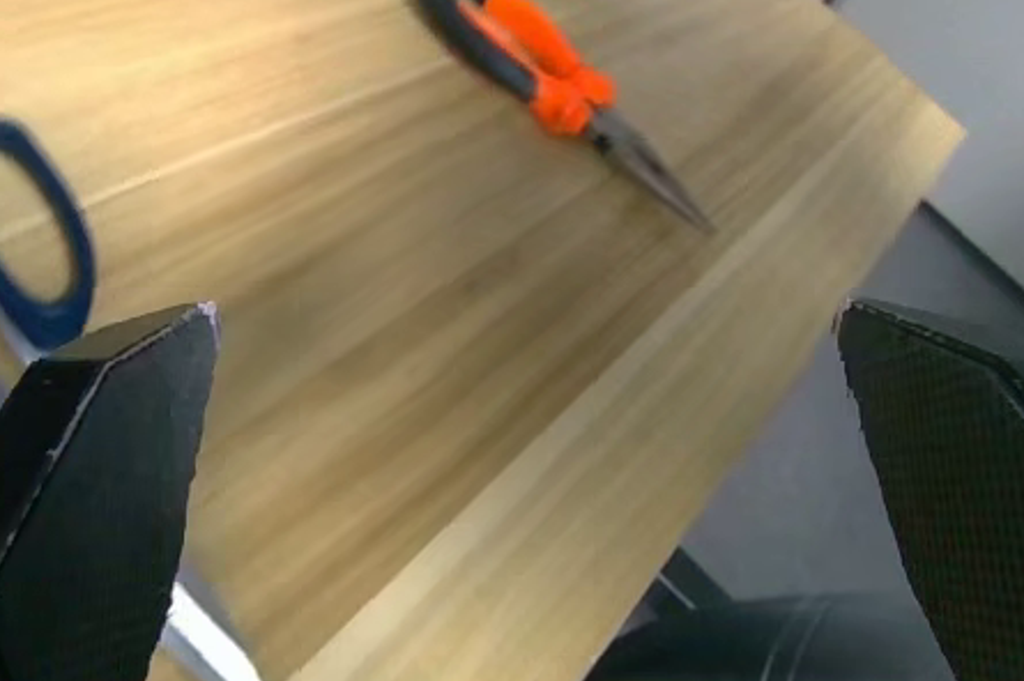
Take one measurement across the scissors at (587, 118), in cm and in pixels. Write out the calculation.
Physical size ≈ 14.8 cm
Endpoints: (468, 0), (693, 224)
Size in pixels = sqrt((693 - 468)^2 + (224 - 0)^2) = 317 px
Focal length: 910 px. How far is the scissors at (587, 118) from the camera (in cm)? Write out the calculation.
Depth = focal length * physical size / size in pixels = 910 * 14.8 / 317 = 42.5 cm
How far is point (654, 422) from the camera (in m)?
0.318
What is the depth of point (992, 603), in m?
0.074
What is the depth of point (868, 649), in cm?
36.3
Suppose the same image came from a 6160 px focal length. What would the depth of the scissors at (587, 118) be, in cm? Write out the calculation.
Depth = focal length * physical size / size in pixels = 6160 * 14.8 / 317 = 287.6 cm
